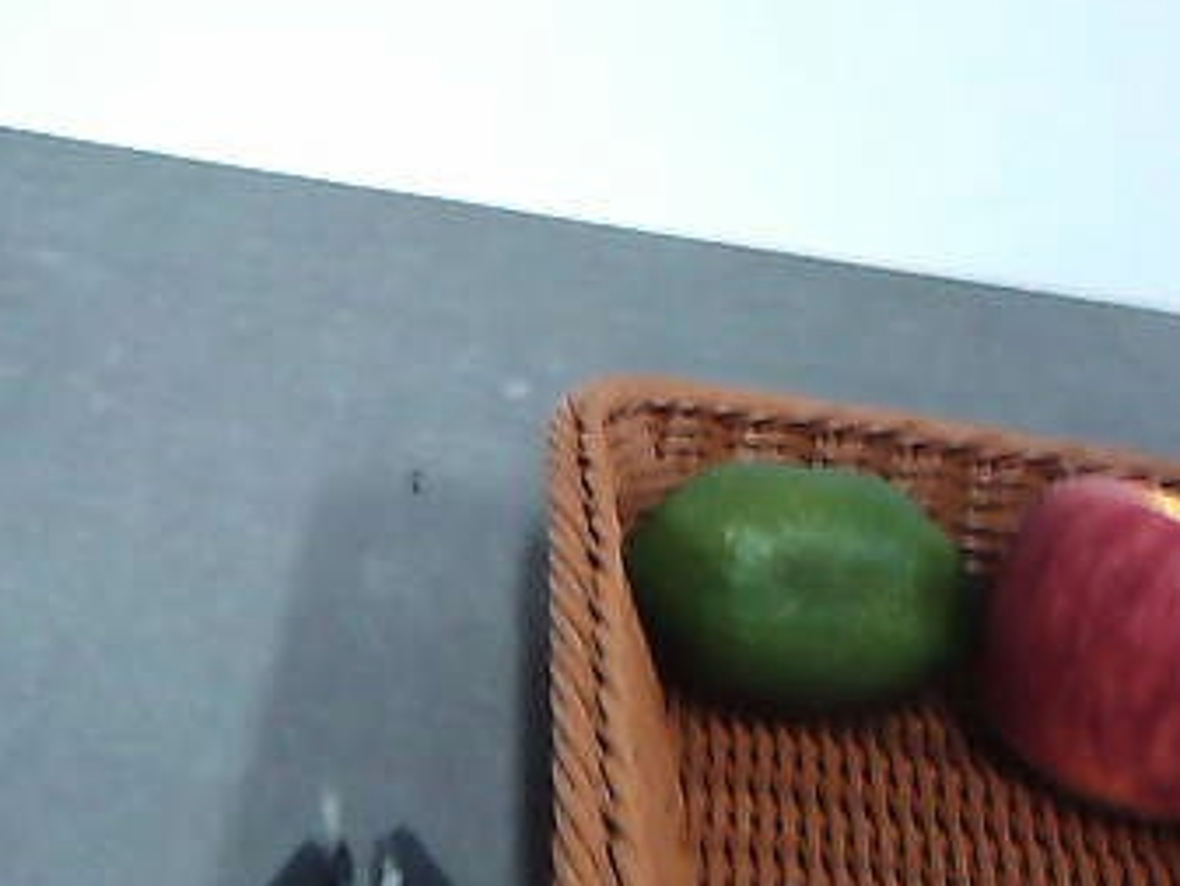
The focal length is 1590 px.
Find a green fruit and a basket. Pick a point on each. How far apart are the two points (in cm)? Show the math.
Green fruit: pixel (800, 590), depth: about 35.3 cm
Basket: pixel (761, 870), depth: about 32.9 cm
Offset in the image plane: about 5.8 cm
Depth offset = 35.3 - 32.9 = 2.4 cm
Straight-line distance = sqrt(offset in the image plane^2 + depth offset^2) = sqrt(5.8^2 + 2.4^2) = 6.3 cm
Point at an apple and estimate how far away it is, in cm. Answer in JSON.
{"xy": [1164, 635], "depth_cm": 32.9}
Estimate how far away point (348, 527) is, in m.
0.455
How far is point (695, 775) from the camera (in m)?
0.353
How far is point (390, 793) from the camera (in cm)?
35.1
